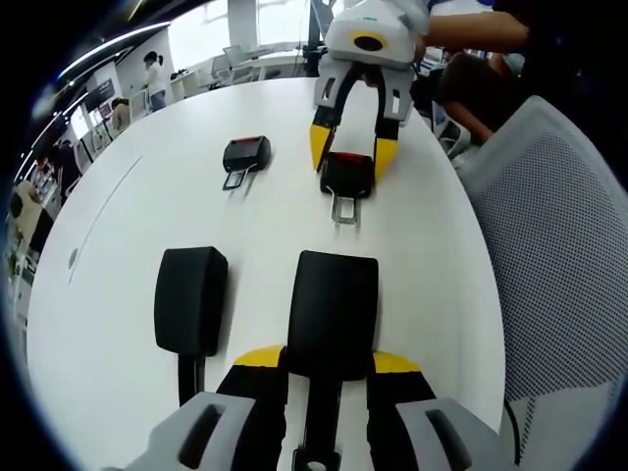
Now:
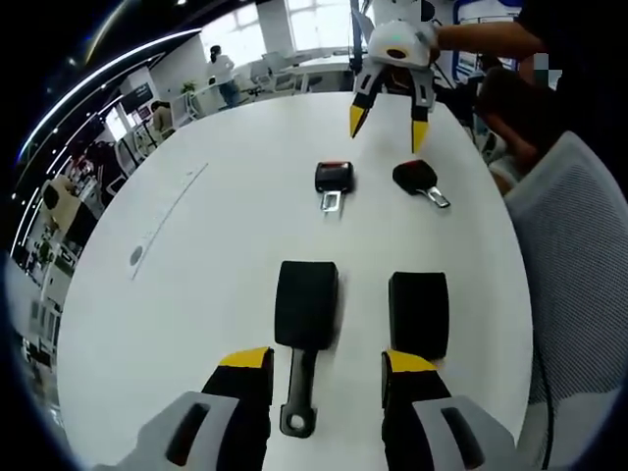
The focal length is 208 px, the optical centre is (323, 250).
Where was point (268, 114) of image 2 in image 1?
[208, 103]
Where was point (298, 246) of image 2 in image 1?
[197, 233]
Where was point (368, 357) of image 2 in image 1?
hidden
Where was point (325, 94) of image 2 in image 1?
[269, 81]
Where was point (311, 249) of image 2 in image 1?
[208, 235]
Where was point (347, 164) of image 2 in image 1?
[262, 138]
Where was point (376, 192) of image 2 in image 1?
[292, 167]
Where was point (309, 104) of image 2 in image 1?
[250, 90]
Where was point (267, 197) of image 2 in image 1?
[179, 184]
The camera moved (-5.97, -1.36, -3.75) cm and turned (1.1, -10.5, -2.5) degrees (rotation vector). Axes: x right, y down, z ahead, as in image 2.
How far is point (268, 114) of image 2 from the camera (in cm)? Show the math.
In image 1: (208, 103)
Lens distortion: too large to triangulate
Depth ≈ 48.3 cm
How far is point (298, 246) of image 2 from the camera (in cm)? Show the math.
In image 1: (197, 233)
Lens distortion: too large to triangulate
Depth ≈ 23.0 cm
